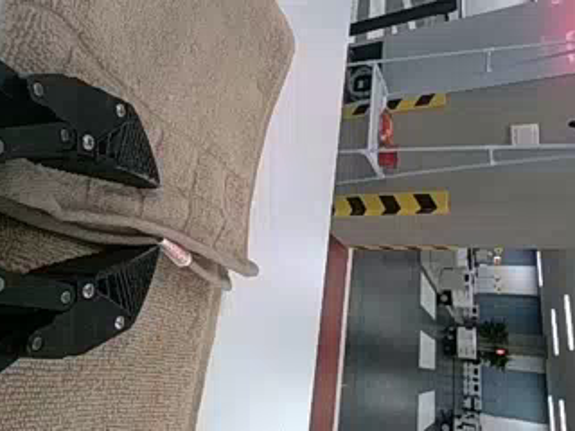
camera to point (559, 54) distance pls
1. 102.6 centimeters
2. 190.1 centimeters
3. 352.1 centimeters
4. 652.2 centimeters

2. 190.1 centimeters

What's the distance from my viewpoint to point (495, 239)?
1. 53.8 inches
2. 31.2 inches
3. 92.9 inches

3. 92.9 inches

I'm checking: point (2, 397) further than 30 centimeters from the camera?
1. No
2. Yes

1. No

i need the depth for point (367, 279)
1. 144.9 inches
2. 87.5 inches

1. 144.9 inches

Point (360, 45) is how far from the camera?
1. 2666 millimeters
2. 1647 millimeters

1. 2666 millimeters

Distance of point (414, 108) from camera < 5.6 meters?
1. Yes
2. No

1. Yes

